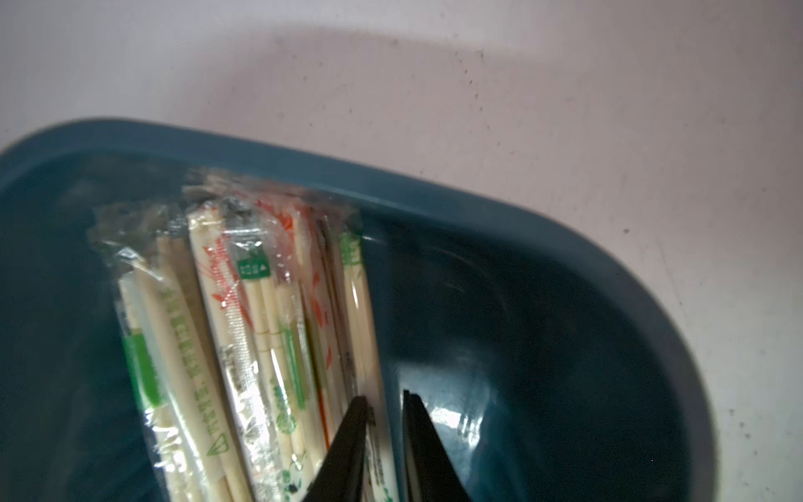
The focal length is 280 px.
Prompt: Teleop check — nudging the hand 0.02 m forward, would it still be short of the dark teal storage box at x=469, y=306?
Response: yep

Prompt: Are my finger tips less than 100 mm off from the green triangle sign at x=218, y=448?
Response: yep

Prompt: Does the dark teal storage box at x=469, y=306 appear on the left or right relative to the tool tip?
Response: right

